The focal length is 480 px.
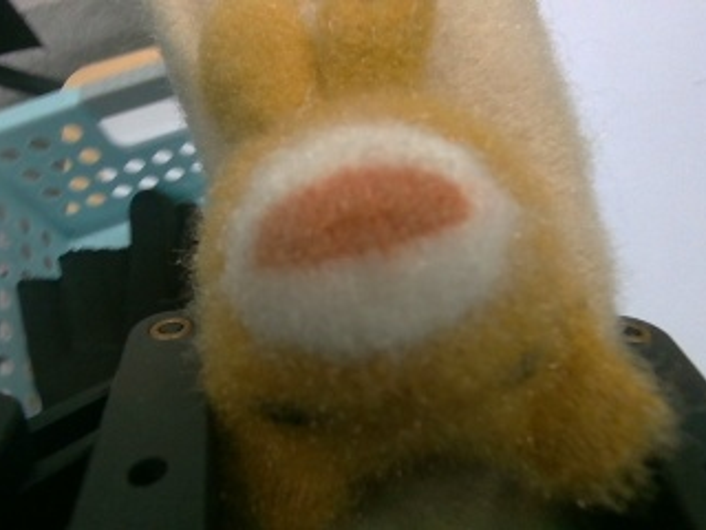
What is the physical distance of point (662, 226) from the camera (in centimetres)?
25.5

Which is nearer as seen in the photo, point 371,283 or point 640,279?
point 371,283

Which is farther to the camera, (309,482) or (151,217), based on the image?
(151,217)

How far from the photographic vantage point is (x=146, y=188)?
24.9cm

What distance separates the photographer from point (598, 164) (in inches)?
10.59

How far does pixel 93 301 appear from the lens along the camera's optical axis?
0.213 m

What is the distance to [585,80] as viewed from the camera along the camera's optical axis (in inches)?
11.48

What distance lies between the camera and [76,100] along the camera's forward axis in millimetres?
206

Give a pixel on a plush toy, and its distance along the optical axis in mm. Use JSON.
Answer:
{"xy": [371, 274], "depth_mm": 55}

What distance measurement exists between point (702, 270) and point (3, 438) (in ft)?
0.949

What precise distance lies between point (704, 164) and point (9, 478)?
32.6cm

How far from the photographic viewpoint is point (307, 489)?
0.210 ft

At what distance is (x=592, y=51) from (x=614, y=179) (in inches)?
3.64

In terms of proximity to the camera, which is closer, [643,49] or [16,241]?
[16,241]

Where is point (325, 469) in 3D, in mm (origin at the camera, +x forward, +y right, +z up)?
(64, -4, -27)

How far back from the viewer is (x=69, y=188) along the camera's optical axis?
0.242 meters

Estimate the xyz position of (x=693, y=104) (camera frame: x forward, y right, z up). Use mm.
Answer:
(282, 199, 93)

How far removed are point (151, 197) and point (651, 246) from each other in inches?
10.28
